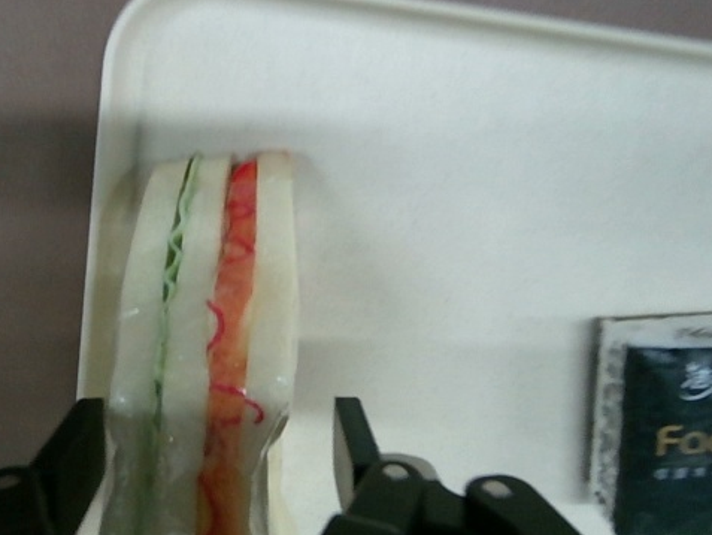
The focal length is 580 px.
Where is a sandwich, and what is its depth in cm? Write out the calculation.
Location: (205, 365)
Edges: (117, 342), (295, 352)
Size in pixels = sqrt((295 - 117)^2 + (352 - 342)^2) = 178 px
Real size: about 4.8 cm
Distance from the camera = focal length * real size / size in pixels = 580 * 4.8 / 178 = 15.6 cm
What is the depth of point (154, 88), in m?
0.20
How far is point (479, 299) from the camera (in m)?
0.21
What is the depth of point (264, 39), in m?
0.19
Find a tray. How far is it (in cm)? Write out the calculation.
Location: (512, 178)
Edges: (396, 450), (463, 6)
Size in pixels = sqrt((463 - 396)^2 + (450 - 6)^2) = 449 px
Real size: about 16.4 cm
Distance from the camera = focal length * real size / size in pixels = 580 * 16.4 / 449 = 21.2 cm
